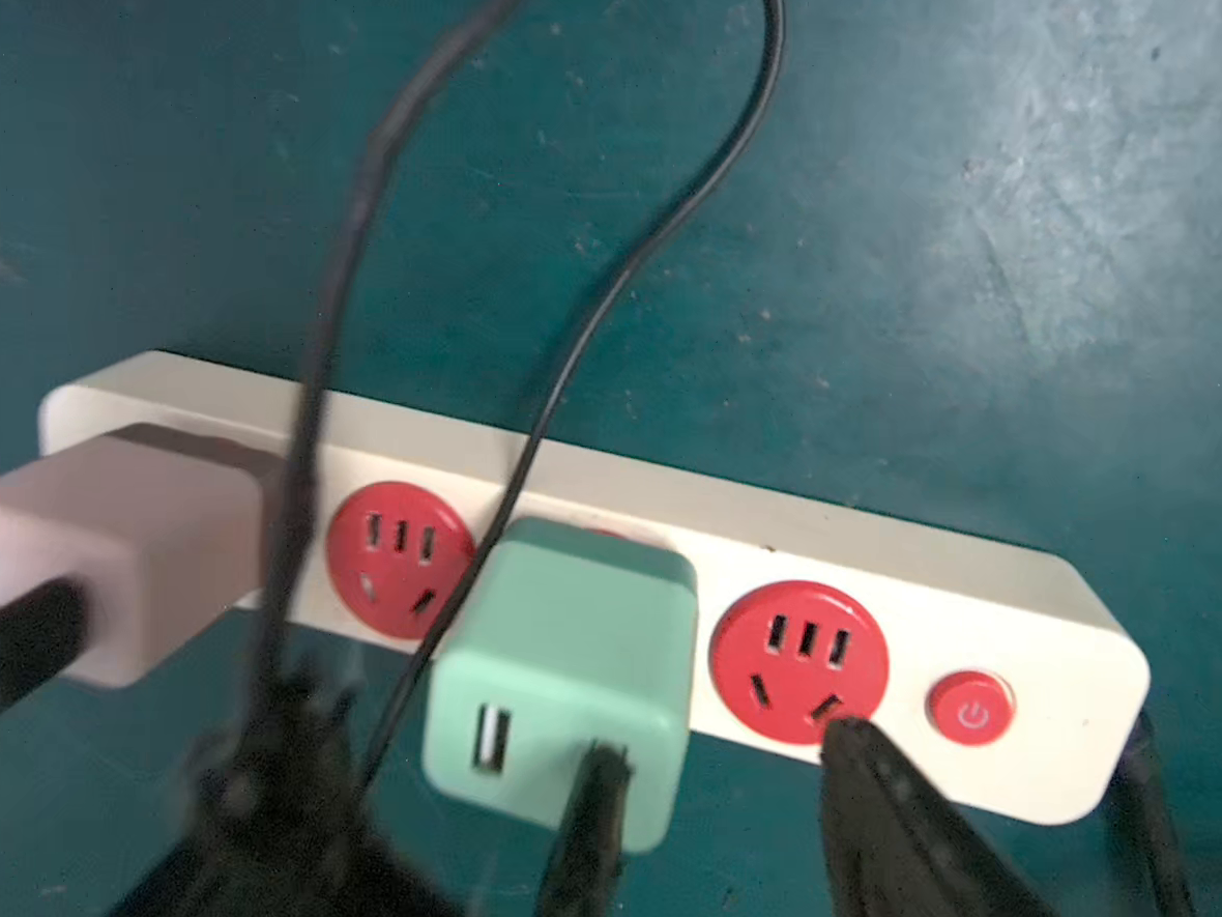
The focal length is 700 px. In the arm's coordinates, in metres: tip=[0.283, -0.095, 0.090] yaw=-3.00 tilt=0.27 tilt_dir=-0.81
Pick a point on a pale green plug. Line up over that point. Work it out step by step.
Pale green plug: pixel (566, 653)
Spot straight below the gripper: (589, 756)
Error right in the image ≈ -0.005 m
Error up in the image ≈ 0.005 m
Image right, in the arm's axes = (cos(yaw), sin(yaw)) = (cos(-3.00), sin(-3.00)) = (-0.990, -0.141)
Image up, in the arm's axes = (-sin(yaw), cos(yaw)) = (0.141, -0.990)
Move = error right * image right + error up * image up = -0.005 * (-0.990, -0.141) + 0.005 * (0.141, -0.990) = (0.006, -0.004) m
New position = tip + move = (0.283, -0.095) + (0.006, -0.004) = (0.289, -0.099) m
Length of the move = sqrt(0.006^2 + (-0.004)^2) = 0.007 m
Lined up to begin with (within 0.02 m)? 0.007 < 0.02, so yes
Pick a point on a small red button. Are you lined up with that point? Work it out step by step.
Small red button: pixel (966, 700)
Spot straight below the gripper: (589, 756)
Error right in the image ≈ 0.069 m
Error up in the image ≈ -0.024 m (measured parallel to the ground, though from here the point appears above the landing spot)
Image right, in the arm's axes = (cos(yaw), sin(yaw)) = (cos(-3.00), sin(-3.00)) = (-0.990, -0.141)
Image up, in the arm's axes = (-sin(yaw), cos(yaw)) = (0.141, -0.990)
Move = error right * image right + error up * image up = 0.069 * (-0.990, -0.141) + (-0.024) * (0.141, -0.990) = (-0.072, 0.014) m
New position = tip + move = (0.283, -0.095) + (-0.072, 0.014) = (0.211, -0.081) m
Length of the move = sqrt((-0.072)^2 + 0.014^2) = 0.073 m
Lined up (within 0.02 m)? 0.073 >= 0.02, so no
